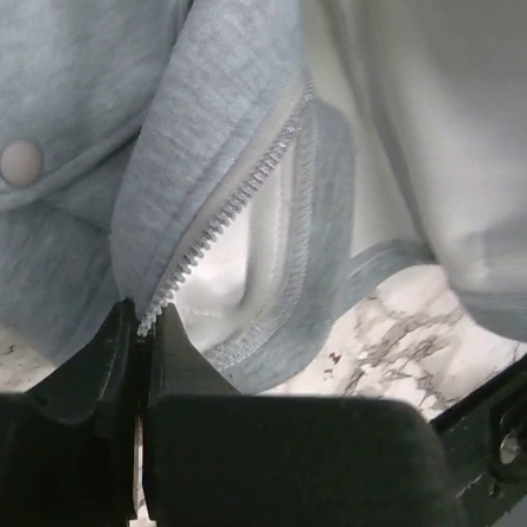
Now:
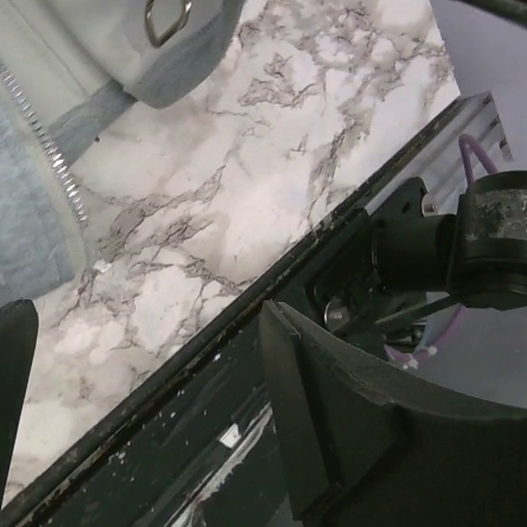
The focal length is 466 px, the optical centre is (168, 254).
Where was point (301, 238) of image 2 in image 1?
[502, 369]
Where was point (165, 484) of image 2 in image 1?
out of view
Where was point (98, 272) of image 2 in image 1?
[363, 374]
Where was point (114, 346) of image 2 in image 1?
hidden
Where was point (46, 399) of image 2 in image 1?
hidden
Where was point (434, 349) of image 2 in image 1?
out of view
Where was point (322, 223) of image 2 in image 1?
[522, 358]
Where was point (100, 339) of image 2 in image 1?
hidden
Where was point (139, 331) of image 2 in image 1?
hidden
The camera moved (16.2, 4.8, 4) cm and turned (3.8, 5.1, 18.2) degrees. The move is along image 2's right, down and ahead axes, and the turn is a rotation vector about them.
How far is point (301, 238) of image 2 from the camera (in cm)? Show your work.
Same point in image 1: (502, 369)
Lens distortion: too large to triangulate
Depth ≈ 36.5 cm
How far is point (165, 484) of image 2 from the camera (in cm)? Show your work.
Same point in image 1: out of view, so can't triangulate
Depth ≈ 28.1 cm
